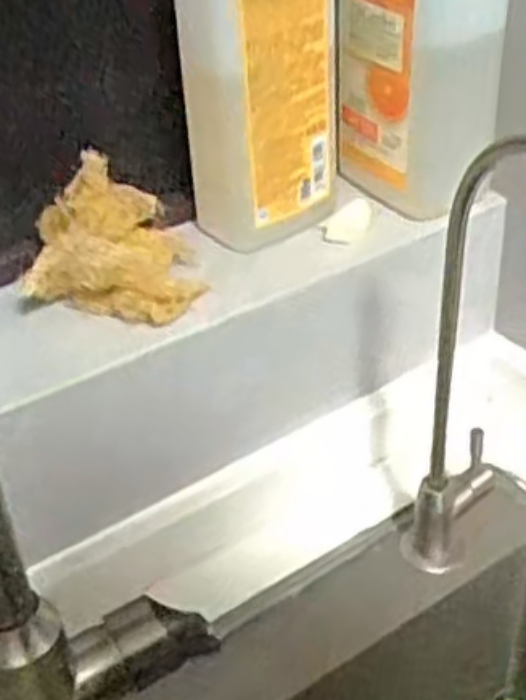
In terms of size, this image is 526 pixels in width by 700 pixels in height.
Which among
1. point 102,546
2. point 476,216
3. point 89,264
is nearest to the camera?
point 89,264

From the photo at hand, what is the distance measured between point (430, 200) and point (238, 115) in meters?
0.14

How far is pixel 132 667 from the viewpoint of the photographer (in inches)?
18.55

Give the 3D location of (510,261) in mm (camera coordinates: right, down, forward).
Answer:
(175, -63, 675)

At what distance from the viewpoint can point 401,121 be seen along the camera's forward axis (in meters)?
0.59

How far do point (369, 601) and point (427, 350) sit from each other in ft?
0.58

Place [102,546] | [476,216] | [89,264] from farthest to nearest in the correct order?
[476,216], [102,546], [89,264]

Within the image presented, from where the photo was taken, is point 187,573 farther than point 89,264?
Yes

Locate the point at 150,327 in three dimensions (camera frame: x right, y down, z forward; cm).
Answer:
(-6.2, -1.2, 54.3)

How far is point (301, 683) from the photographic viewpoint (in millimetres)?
561

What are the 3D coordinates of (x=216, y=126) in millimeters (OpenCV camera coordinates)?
(-27, -129, 564)

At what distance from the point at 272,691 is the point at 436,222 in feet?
1.00

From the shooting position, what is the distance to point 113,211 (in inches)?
21.83

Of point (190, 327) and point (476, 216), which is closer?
point (190, 327)

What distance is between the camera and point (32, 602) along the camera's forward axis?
428mm

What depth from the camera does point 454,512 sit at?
0.60 meters

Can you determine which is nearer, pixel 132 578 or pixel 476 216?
pixel 132 578

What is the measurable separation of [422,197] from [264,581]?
26.3 centimetres

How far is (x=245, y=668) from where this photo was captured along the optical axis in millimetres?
561

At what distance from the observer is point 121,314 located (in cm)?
54.6

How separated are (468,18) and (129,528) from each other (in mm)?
358

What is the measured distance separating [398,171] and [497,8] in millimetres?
114

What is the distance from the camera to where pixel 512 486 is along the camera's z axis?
630mm
